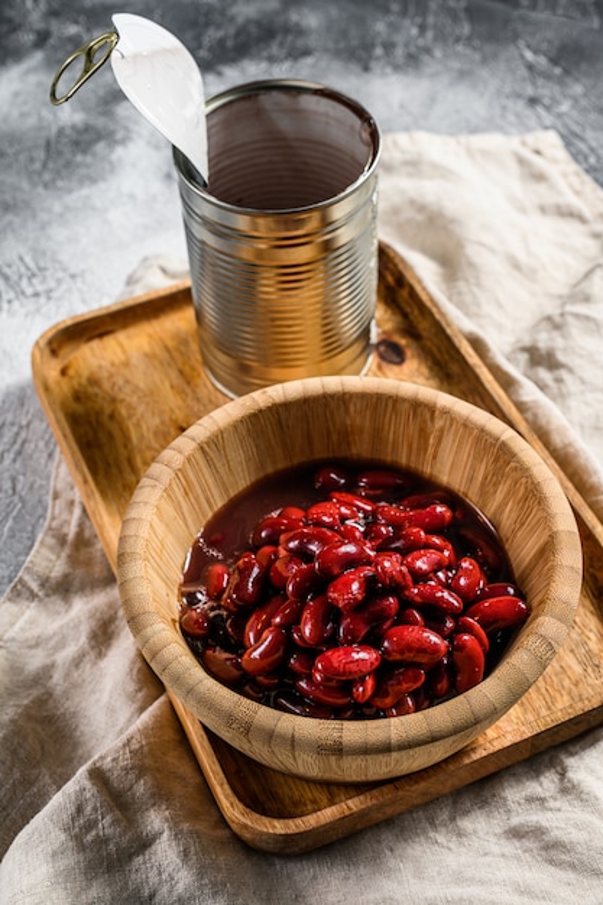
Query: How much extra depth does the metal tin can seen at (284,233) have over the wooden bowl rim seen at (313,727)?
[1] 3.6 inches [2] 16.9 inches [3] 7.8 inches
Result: 1
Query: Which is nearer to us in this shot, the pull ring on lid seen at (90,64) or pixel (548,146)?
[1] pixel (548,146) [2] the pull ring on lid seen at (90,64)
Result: 2
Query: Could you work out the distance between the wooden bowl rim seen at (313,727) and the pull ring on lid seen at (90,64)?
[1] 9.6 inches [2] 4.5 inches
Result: 1
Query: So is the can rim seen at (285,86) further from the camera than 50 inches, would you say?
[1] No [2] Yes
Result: 1
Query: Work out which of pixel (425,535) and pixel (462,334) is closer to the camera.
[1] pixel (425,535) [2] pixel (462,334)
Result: 1
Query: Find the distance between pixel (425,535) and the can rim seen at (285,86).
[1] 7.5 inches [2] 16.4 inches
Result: 1
